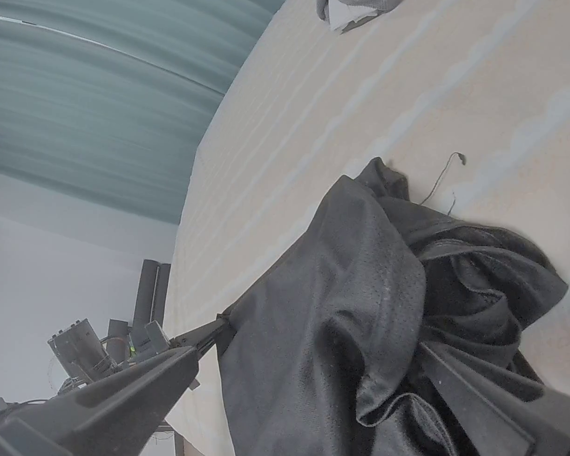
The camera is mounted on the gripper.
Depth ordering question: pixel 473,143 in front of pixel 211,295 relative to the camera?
Yep.
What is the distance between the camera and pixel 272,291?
0.222 m.
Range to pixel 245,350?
0.236 m.
